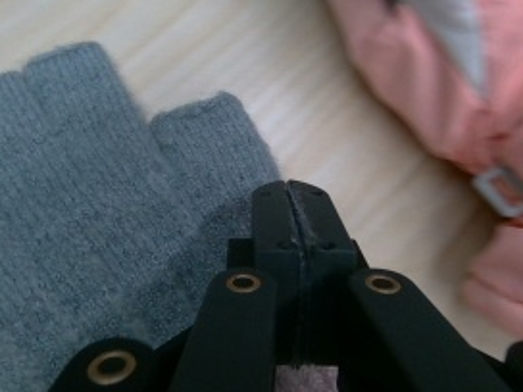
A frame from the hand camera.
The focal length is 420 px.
Say the depth of the grey glove seen at (24, 210). (Unit: centimeters) Answer in a sentence.
=> The camera sees the grey glove seen at (24, 210) at a depth of 9.4 centimeters.
Depth of pixel (16, 85) from the viewer (centimeters)? Answer in a sentence.
=> Pixel (16, 85) has a depth from the camera of 12.1 centimeters.
Looking at this photo, what's the depth of pixel (49, 29) (centimeters)? Answer in a sentence.
=> The distance from the camera to pixel (49, 29) is 13.6 centimeters.
How far back from the lens is pixel (16, 373) (centimeters)? Answer in a sentence.
=> Pixel (16, 373) lies at roughly 8.3 centimeters from the camera.
